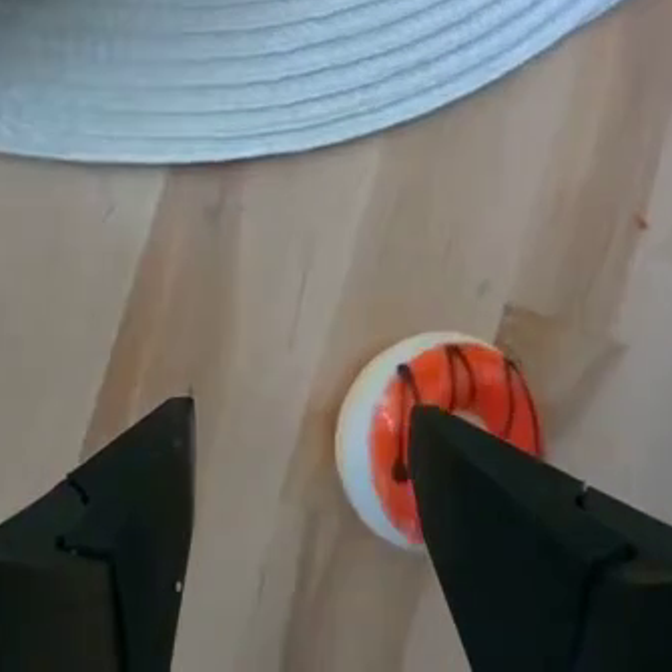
Compute the distance along the gripper's forward axis from the finger tips to the orange donut at column 430, row 378.
1) 7.6 centimeters
2) 16.6 centimeters
3) 1.6 centimeters
4) 3.5 centimeters
4
The orange donut at column 430, row 378 is on the left or the right of the end effector?
1) left
2) right
2
